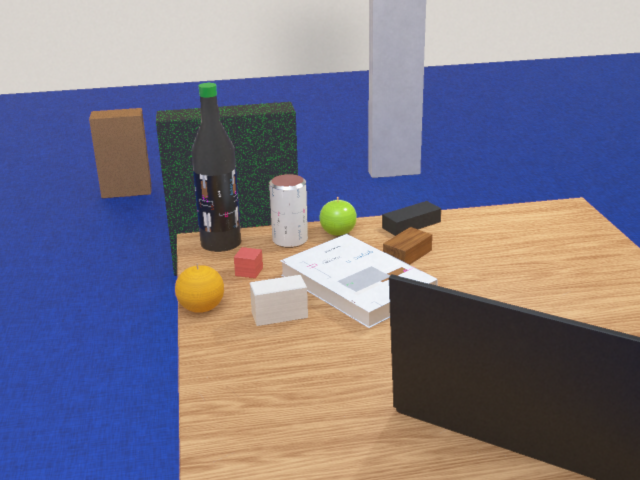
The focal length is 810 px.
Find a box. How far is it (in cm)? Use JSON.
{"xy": [411, 217], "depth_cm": 152.8}
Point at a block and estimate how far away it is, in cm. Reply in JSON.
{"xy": [279, 300], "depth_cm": 124.8}
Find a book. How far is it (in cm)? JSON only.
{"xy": [351, 277], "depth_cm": 133.1}
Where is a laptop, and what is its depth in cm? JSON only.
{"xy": [517, 378], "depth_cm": 93.0}
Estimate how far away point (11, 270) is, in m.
3.331
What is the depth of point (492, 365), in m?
0.939
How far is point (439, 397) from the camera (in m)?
1.009
